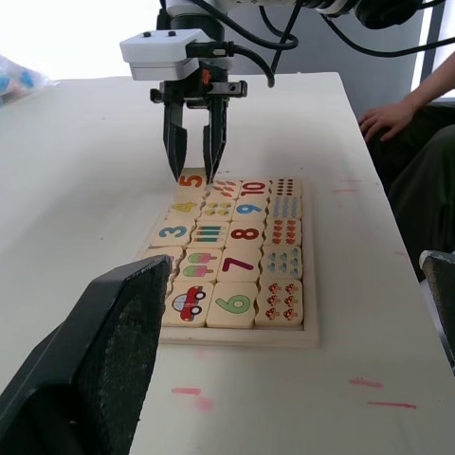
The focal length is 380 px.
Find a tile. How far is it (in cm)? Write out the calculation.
Position in the image: (231, 305)
Edge pixels: (210, 305), (254, 305)
Apparent size = 254 - 210 = 44 px
Actual size ~ 2.6 cm
Depth = focal length * actual size / apparent size = 380 * 2.6 / 44 = 22.5 cm
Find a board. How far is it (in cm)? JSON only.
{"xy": [250, 269], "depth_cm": 25.4}
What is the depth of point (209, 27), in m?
0.312
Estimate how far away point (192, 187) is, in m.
0.355
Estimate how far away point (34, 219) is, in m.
0.323
